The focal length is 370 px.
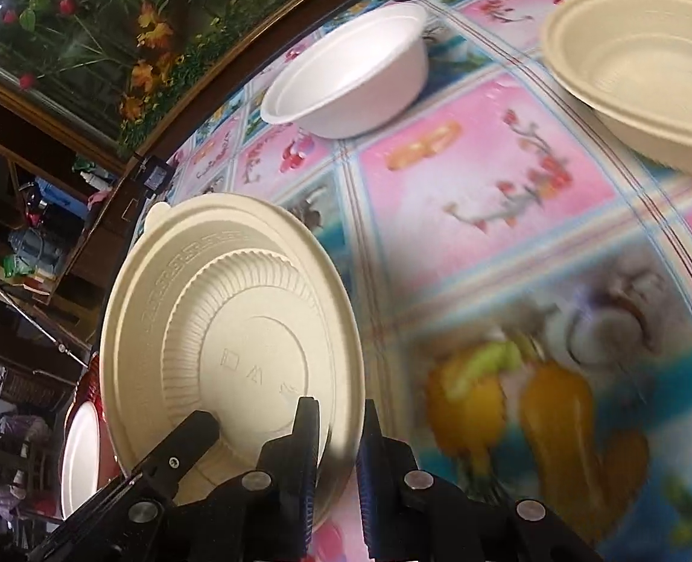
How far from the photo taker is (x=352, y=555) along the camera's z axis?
12.6 cm

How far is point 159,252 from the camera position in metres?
0.160

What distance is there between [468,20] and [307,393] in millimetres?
341

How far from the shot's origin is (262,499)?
2.81 inches

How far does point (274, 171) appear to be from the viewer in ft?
1.072

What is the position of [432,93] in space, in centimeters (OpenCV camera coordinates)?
(6.3, -13.8, 24.3)

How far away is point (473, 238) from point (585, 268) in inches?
2.24

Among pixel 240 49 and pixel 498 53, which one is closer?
pixel 498 53

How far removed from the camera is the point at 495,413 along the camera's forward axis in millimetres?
126

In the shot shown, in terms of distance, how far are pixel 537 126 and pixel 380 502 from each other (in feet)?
0.648

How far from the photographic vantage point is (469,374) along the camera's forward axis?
0.464ft

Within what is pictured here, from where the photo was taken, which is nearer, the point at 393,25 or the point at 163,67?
the point at 393,25

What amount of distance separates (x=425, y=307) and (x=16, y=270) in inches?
88.01

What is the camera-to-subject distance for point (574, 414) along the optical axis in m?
0.107

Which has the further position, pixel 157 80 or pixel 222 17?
pixel 157 80

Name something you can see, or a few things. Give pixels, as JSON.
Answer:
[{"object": "cream bowl", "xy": [679, 73]}]

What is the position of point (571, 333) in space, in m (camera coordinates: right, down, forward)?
(0.086, 0.018, 0.122)

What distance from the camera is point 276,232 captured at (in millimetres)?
120
